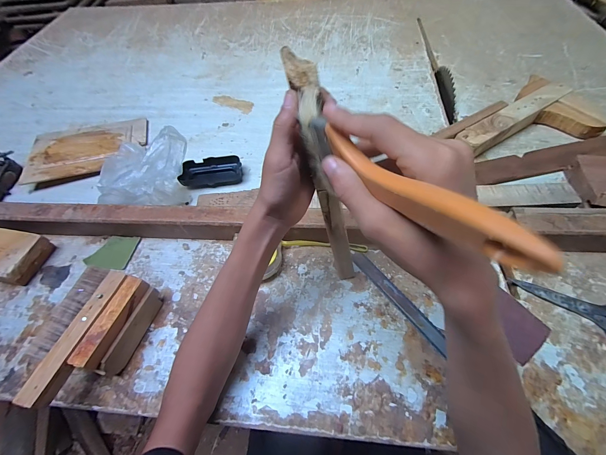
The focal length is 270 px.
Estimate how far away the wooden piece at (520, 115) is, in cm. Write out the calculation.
Opposite edges: (468, 144), (567, 86)
Actual size: about 21.1 cm
Size in pixels = sqrt((567 - 468)^2 + (144 - 86)^2) = 115 px
Depth = focal length * actual size / size in pixels = 270 * 21.1 / 115 = 49.5 cm
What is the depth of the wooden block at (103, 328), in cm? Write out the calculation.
Opposite edges: (142, 279), (79, 367)
Actual size: about 12.9 cm
Size in pixels = sqrt((142 - 79)^2 + (367 - 279)^2) = 108 px
Depth = focal length * actual size / size in pixels = 270 * 12.9 / 108 = 32.2 cm
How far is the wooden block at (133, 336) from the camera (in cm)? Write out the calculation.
Opposite edges: (159, 292), (106, 375)
Actual size: about 12.6 cm
Size in pixels = sqrt((159 - 106)^2 + (375 - 292)^2) = 98 px
Depth = focal length * actual size / size in pixels = 270 * 12.6 / 98 = 34.7 cm
